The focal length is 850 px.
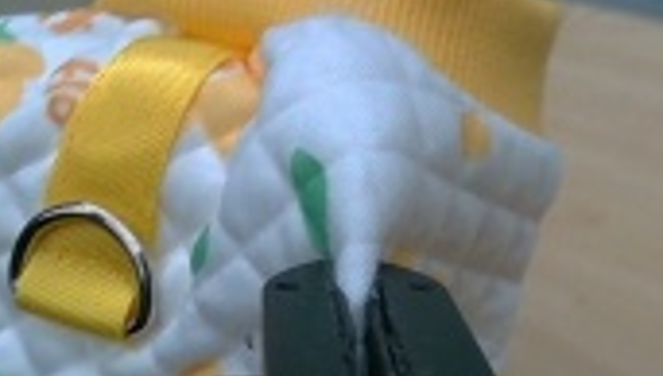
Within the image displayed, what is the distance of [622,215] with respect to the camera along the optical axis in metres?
0.381

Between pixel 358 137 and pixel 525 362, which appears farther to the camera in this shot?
pixel 525 362

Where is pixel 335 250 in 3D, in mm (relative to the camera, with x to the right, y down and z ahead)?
(0, 9, 117)

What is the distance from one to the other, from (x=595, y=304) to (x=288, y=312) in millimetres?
269

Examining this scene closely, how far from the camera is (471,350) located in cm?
8.5

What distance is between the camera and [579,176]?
407 mm

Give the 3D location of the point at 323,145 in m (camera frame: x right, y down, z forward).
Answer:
(-0.001, -0.006, 0.121)

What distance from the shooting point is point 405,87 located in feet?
0.434

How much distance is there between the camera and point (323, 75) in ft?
0.431

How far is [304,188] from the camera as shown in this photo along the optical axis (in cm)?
12.3

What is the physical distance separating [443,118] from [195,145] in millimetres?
43

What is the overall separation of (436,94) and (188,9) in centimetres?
6.1

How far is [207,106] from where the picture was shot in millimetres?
149

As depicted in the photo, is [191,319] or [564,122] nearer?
[191,319]

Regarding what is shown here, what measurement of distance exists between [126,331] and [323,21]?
2.60 inches

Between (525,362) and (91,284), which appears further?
(525,362)

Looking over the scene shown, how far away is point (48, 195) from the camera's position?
6.19 inches

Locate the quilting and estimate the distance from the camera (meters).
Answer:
[354,230], 0.115 meters
